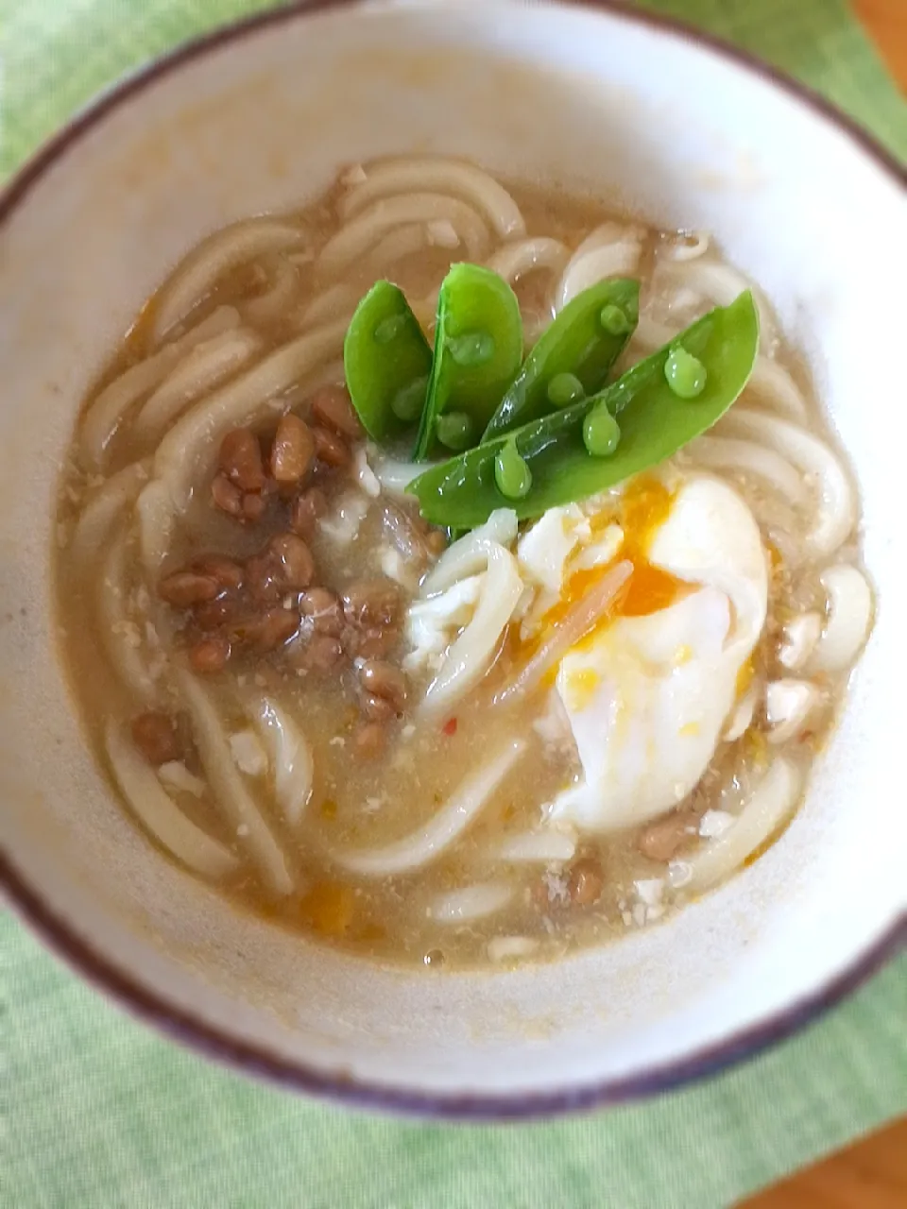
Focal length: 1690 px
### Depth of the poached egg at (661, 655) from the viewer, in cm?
28.6 cm

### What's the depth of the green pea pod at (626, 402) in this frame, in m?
0.288 m

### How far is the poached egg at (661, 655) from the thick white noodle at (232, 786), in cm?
7.6 cm

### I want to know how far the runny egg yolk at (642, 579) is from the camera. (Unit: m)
0.289 m

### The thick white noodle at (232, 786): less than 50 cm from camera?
Yes

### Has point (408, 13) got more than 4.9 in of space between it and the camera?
Yes

